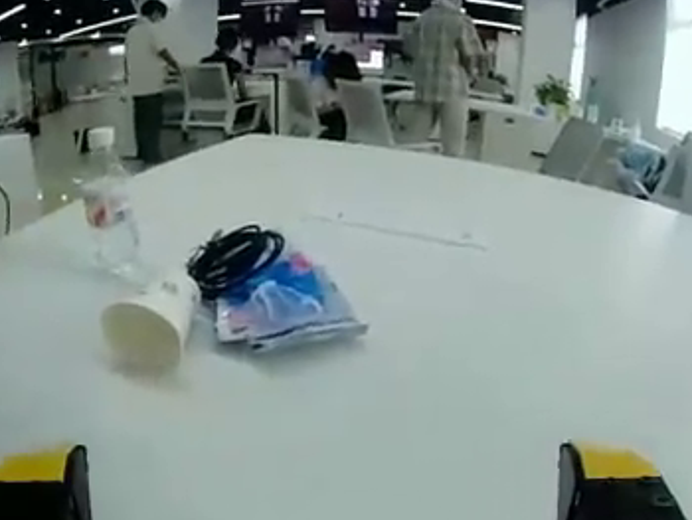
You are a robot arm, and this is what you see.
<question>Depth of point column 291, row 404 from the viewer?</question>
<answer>12.0 inches</answer>
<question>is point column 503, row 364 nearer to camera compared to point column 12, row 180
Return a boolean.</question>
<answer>true</answer>
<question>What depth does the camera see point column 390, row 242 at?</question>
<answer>23.1 inches</answer>
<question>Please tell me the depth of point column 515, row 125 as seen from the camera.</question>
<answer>116.9 inches</answer>
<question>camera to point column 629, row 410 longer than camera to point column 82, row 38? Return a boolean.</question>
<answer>false</answer>
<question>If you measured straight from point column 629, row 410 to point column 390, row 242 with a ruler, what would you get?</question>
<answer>15.1 inches</answer>
